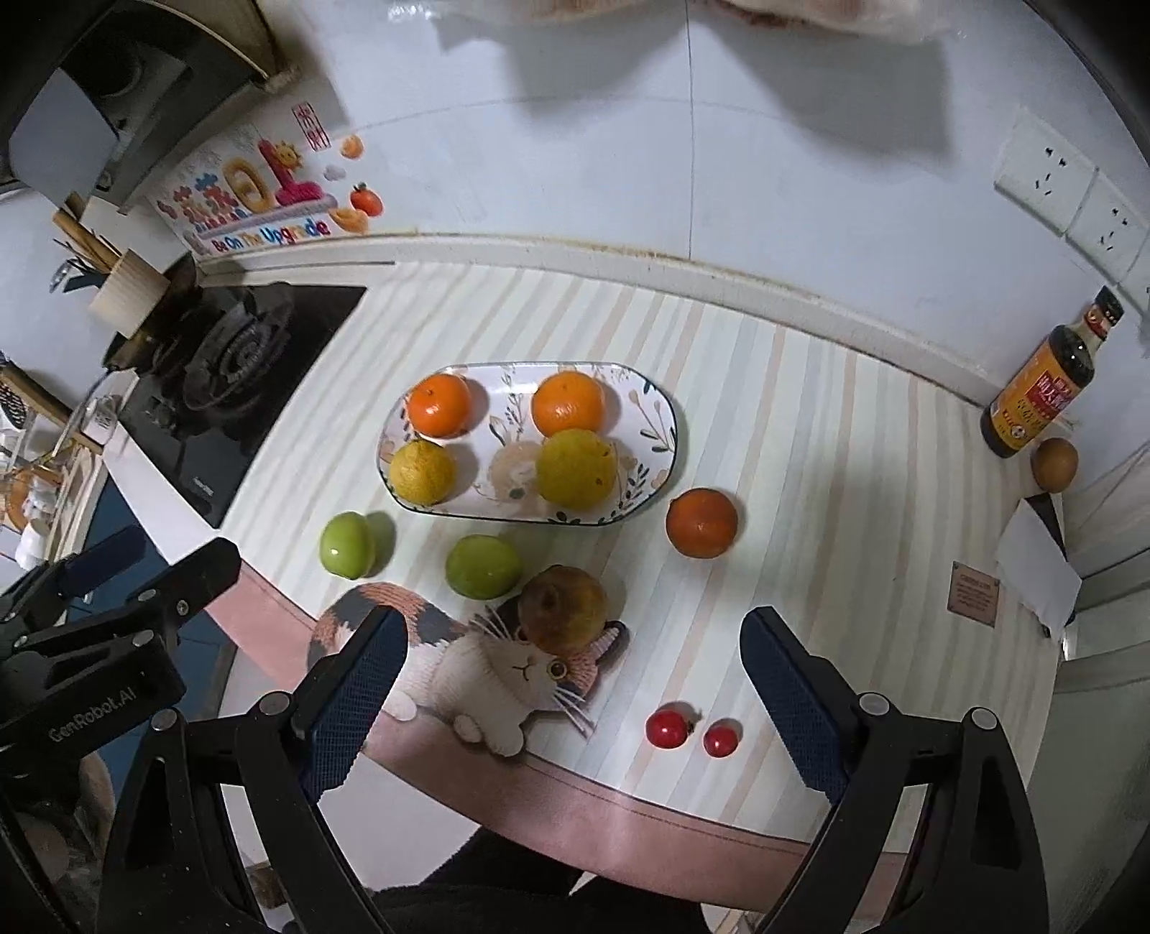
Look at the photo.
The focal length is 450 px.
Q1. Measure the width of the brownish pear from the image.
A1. 6.3cm

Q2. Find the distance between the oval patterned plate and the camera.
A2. 37.4cm

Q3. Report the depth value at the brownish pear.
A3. 29.0cm

